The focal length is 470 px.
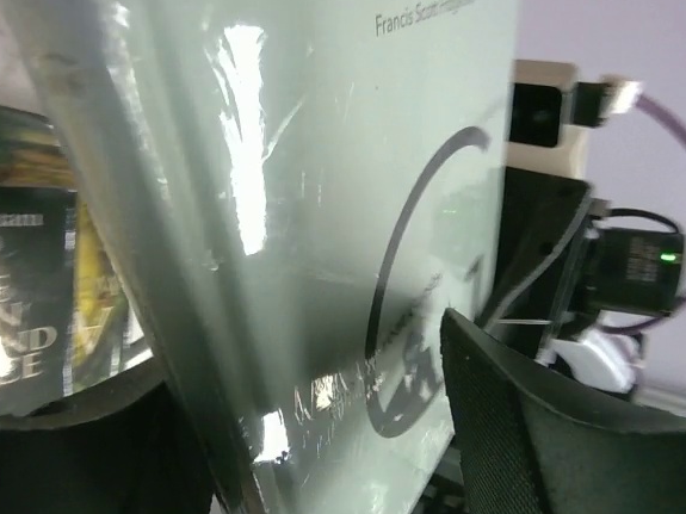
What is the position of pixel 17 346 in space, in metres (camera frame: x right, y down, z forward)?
(-0.198, 0.055, 0.281)

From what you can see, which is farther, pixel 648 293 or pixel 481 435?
pixel 648 293

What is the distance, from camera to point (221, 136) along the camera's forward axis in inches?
2.80

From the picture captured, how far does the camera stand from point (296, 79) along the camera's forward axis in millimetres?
83

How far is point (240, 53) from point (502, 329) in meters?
0.205

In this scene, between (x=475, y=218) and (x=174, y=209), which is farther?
(x=475, y=218)

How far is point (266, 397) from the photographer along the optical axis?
0.304 feet

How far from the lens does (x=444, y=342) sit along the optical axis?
0.144 meters

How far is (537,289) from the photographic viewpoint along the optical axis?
9.69 inches

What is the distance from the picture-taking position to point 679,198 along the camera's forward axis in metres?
0.658

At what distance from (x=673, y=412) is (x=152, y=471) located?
90.4cm

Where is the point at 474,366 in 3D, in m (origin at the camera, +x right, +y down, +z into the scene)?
(0.031, 0.026, 0.111)

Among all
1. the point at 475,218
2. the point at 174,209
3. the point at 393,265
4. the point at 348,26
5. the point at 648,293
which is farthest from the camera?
the point at 648,293

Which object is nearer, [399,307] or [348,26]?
[348,26]

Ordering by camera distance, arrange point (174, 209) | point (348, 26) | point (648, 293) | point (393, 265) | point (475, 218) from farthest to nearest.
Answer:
point (648, 293)
point (475, 218)
point (393, 265)
point (348, 26)
point (174, 209)

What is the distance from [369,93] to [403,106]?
0.018 meters

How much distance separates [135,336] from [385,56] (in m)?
0.346

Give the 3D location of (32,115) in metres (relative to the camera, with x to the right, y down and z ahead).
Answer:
(-0.189, -0.087, 0.282)

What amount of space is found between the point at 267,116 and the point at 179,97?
0.018 metres

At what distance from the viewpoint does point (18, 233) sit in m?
0.270

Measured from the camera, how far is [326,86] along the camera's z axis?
9.1cm

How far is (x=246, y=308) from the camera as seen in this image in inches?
3.26

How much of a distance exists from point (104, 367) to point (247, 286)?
0.331m
